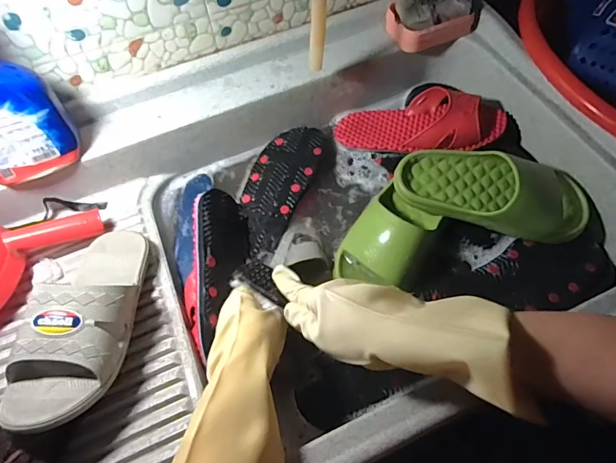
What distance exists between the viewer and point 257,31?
0.617m

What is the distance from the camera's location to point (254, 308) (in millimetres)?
437

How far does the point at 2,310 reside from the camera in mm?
493

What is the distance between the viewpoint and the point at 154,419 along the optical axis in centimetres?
43.0

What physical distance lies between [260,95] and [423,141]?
0.812 ft

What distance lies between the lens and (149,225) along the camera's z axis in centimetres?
58.4

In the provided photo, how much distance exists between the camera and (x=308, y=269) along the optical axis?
0.564 meters

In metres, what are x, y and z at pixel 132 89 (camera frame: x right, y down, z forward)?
(-0.246, -0.199, 0.587)

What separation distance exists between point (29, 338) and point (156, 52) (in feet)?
1.302

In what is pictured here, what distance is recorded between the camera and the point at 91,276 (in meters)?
0.493

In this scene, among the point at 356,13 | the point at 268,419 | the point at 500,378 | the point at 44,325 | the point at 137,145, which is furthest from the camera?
the point at 356,13

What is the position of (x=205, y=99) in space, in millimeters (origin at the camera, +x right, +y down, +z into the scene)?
(-149, -192, 609)

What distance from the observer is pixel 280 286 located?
45.2 centimetres

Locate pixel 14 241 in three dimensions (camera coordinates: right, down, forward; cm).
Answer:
(-35.9, 1.2, 51.4)

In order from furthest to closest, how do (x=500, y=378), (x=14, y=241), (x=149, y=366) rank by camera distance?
(x=14, y=241)
(x=149, y=366)
(x=500, y=378)

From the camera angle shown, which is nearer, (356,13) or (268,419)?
(268,419)

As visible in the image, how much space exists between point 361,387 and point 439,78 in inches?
19.97

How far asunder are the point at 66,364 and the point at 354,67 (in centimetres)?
54.4

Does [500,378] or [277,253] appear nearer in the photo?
[500,378]

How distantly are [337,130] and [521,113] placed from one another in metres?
0.272

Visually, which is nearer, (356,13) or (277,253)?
(277,253)

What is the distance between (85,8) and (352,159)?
40.2cm

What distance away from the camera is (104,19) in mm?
518
